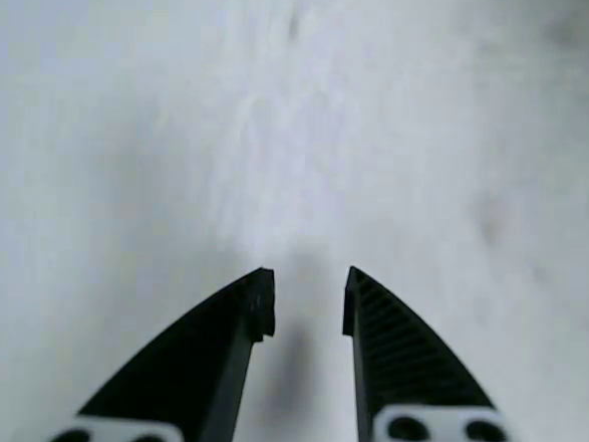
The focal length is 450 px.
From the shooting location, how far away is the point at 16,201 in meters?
0.194

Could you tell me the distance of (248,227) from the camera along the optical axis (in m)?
0.164

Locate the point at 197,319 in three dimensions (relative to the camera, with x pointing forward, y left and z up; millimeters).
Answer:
(110, 23, -24)

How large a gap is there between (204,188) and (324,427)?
9.3 cm

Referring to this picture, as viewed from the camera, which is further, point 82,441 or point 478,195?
point 478,195

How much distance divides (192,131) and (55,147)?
0.210 feet

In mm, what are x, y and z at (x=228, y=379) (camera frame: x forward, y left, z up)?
(96, 14, -33)

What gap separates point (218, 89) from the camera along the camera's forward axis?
18.2cm

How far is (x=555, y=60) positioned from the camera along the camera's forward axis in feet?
0.497

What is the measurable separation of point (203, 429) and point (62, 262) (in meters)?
0.129

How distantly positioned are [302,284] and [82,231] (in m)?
0.093

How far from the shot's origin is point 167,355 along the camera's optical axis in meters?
0.097

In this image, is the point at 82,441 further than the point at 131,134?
No

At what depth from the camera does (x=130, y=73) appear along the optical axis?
0.196 m

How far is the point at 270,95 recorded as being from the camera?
6.92 inches

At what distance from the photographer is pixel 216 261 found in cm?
16.3

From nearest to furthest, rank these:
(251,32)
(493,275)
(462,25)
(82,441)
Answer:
(82,441)
(493,275)
(462,25)
(251,32)

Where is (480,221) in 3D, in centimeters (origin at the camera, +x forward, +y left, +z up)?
(14.4, -5.9, 0.0)

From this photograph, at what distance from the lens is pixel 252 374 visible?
0.150 metres

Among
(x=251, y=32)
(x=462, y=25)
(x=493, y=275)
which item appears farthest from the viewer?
(x=251, y=32)

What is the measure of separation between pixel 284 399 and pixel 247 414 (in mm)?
13

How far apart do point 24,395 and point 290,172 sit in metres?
0.129

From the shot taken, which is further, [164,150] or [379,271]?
[164,150]
